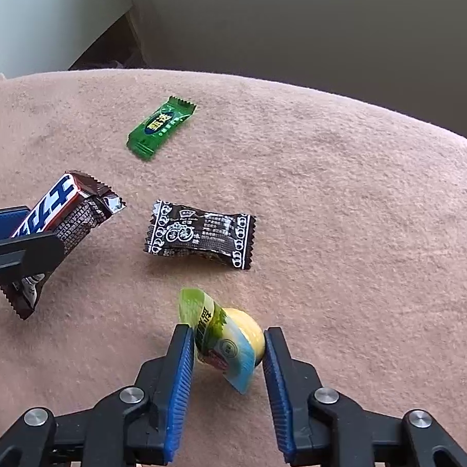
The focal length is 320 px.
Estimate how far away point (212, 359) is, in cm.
11.1
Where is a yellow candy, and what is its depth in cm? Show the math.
Location: (246, 323)
Edge pixels: (236, 308), (263, 354)
Size in pixels = sqrt((263 - 236)^2 + (354 - 308)^2) = 53 px
True size: about 1.9 cm
Depth = focal length * true size / size in pixels = 320 * 1.9 / 53 = 11.5 cm
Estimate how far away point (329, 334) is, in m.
0.134
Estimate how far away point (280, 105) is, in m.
0.182
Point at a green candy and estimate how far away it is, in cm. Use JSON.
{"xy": [146, 137], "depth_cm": 18.2}
